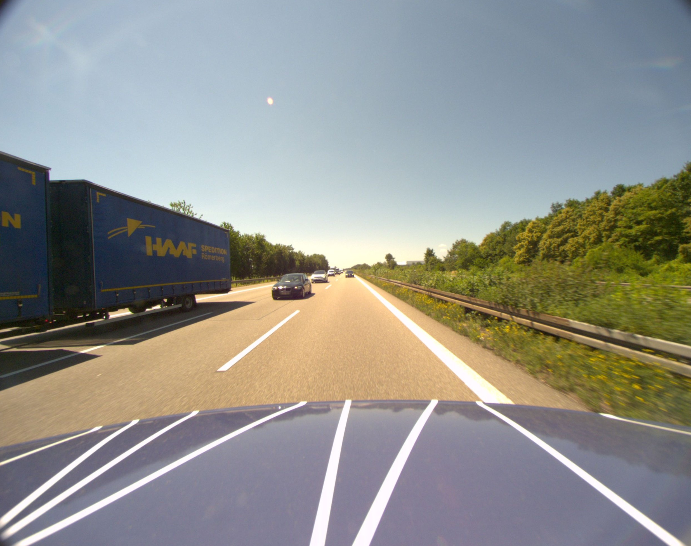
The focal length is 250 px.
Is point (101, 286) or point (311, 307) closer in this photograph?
point (101, 286)

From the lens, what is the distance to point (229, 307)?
12601mm

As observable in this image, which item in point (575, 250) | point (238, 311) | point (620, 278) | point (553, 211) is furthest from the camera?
point (553, 211)

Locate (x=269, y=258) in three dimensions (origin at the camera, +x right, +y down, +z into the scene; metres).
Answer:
(-16.67, -3.09, 56.25)

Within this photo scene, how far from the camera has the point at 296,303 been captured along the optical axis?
13.0m

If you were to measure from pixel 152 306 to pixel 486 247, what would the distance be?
69687mm

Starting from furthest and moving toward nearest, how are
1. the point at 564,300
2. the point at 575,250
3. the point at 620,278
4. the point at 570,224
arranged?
the point at 570,224 > the point at 575,250 > the point at 620,278 > the point at 564,300

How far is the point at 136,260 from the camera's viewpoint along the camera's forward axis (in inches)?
313

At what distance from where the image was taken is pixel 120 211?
24.6 feet

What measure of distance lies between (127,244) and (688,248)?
1825 inches

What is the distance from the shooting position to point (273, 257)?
195 ft

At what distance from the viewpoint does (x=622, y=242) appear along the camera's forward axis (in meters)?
32.4

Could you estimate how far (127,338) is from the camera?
692 cm

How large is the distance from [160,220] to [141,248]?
54.8 inches

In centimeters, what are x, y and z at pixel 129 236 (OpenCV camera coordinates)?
(-651, -110, 778)

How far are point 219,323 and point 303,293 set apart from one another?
614cm

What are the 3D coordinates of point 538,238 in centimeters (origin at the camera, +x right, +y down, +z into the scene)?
(3912, -686, 5101)

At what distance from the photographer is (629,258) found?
26706mm

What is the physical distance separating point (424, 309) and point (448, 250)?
67.9 m

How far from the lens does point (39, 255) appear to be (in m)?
5.48

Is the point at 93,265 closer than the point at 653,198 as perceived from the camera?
Yes

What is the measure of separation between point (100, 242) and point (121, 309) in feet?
6.41

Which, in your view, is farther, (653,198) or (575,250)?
(575,250)
